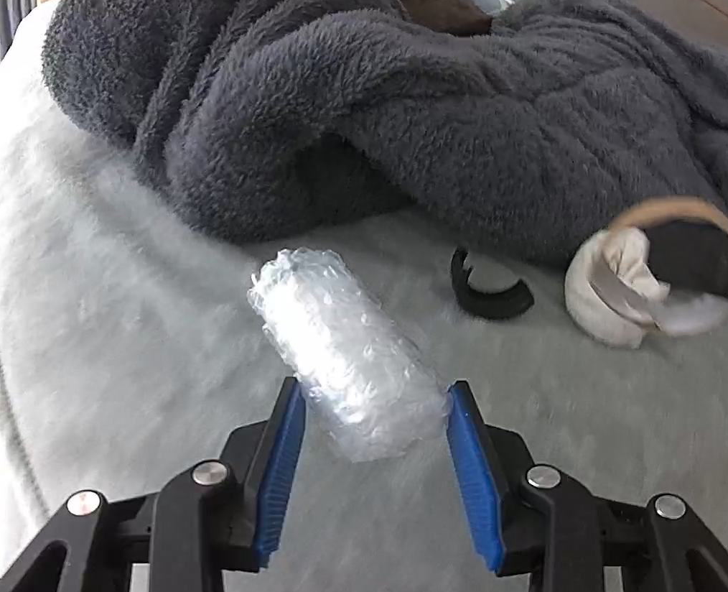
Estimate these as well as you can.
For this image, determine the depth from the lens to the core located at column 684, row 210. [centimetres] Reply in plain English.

In this image, the depth of the core located at column 684, row 210 is roughly 10.9 cm.

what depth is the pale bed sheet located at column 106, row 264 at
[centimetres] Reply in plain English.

The camera depth at the pale bed sheet located at column 106, row 264 is 20.4 cm.

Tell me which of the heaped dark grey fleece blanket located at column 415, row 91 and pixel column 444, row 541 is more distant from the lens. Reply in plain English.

When the heaped dark grey fleece blanket located at column 415, row 91 and pixel column 444, row 541 are compared by camera distance, the farther is the heaped dark grey fleece blanket located at column 415, row 91.

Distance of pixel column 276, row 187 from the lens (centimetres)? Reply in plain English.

The range from the camera to pixel column 276, row 187 is 20.5 cm.

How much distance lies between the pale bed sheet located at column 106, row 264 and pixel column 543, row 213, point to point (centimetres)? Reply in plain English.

The Euclidean distance from the pale bed sheet located at column 106, row 264 to pixel column 543, row 213 measures 24.2 cm.

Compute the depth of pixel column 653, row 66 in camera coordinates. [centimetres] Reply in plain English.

Judging by eye, pixel column 653, row 66 is 31.9 cm from the camera.

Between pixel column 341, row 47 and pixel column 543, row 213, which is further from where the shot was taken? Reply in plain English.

Of the pair pixel column 543, row 213 and pixel column 341, row 47, the one farther out is pixel column 543, row 213.

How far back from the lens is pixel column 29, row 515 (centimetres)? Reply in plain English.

The depth of pixel column 29, row 515 is 12.8 cm.

